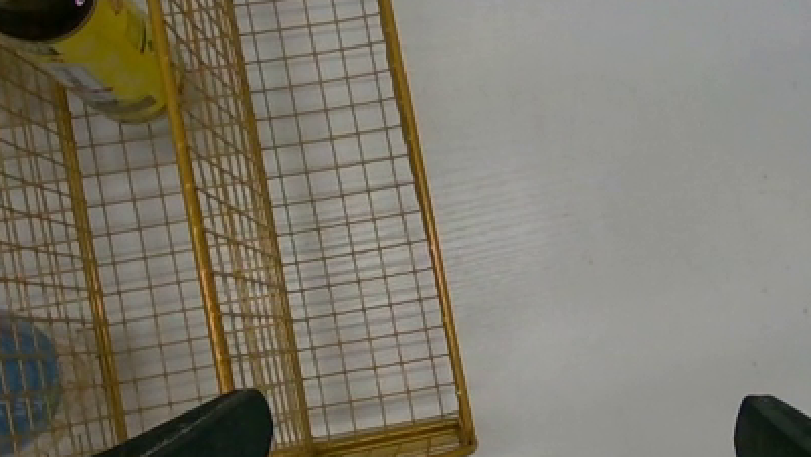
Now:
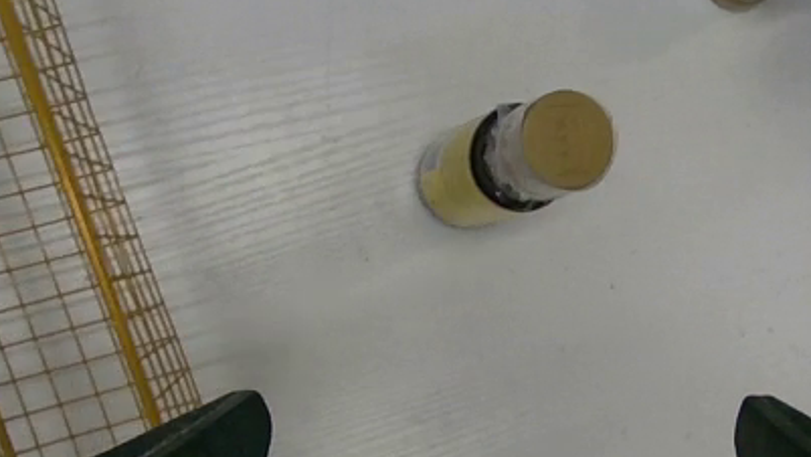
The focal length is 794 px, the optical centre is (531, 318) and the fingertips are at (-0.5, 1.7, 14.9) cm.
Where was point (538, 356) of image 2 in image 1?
[732, 368]
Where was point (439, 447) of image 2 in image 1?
[636, 440]
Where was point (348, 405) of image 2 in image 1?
[560, 390]
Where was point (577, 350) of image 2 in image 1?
[768, 367]
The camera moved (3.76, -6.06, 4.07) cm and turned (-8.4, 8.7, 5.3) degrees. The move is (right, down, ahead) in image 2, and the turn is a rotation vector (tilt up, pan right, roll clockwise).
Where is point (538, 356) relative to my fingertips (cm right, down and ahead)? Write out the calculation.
Same point in image 1: (732, 368)
Lens distortion: small
With the camera's turn undone = (732, 368) rotated by (8.4, -8.7, -5.3) degrees = (606, 239)
Shift in y = 239 − 356 = -117 px
Pixels from centre = 239 − 318 = -79 px
Depth = (focal length × move down − pixels from centre × move ahead) / shift = (794 × (-6.06) − (-79) × 4.07) / (-117) = (-4811.64 − (-321.53)) / (-117) = -4490.11 / (-117) = 38.4 cm
Right of the camera = (x − centre x) × depth / focal length = (538 − 531) × 38.4 / 794 = 0.3 cm
Down from the camera = (y − centre y) × depth / focal length = (356 − 318) × 38.4 / 794 = 1.8 cm
Offset = (right, down, depth) − fingertips = (0.3, 1.8, 38.4) − (-0.5, 1.7, 14.9) = (0.8, 0.1, 23.5) cm
Would closing now pinch that exact spot? no
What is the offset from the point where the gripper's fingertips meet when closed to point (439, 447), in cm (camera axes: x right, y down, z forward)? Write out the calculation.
Same point in image 1: (636, 440)
Lens distortion: small
With the camera's turn undone = (636, 440) rotated by (8.4, -8.7, -5.3) degrees = (520, 318)
Shift in y = 318 − 447 = -129 px
Pixels from centre = 318 − 318 = 0 px
Depth = (focal length × move down − pixels from centre × move ahead) / shift = (794 × (-6.06) − 0 × 4.07) / (-129) = (-4811.64 − 0) / (-129) = -4811.64 / (-129) = 37.3 cm
Right of the camera = (x − centre x) × depth / focal length = (439 − 531) × 37.3 / 794 = -4.3 cm
Down from the camera = (y − centre y) × depth / focal length = (447 − 318) × 37.3 / 794 = 6.1 cm
Offset = (right, down, depth) − fingertips = (-4.3, 6.1, 37.3) − (-0.5, 1.7, 14.9) = (-3.8, 4.4, 22.4) cm
Would closing now pinch that exact spot? no
